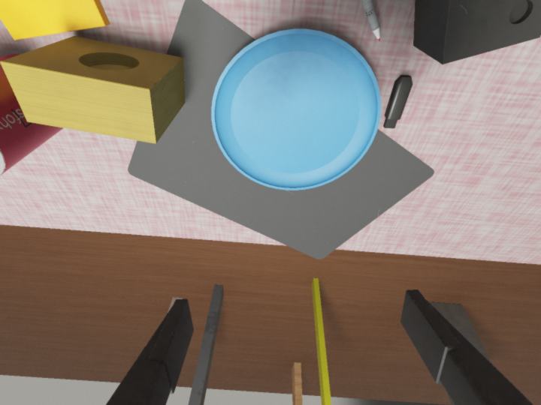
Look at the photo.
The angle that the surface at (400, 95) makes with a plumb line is 88 degrees.
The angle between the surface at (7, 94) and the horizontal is 90 degrees.
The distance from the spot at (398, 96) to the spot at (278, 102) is 0.117 m.
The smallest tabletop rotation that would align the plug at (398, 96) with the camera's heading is 2 degrees.
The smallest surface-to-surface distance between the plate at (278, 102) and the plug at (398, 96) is 0.008 m.
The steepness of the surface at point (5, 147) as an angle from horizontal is 90 degrees.
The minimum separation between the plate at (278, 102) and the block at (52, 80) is 0.030 m.
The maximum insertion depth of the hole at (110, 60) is 0.010 m.
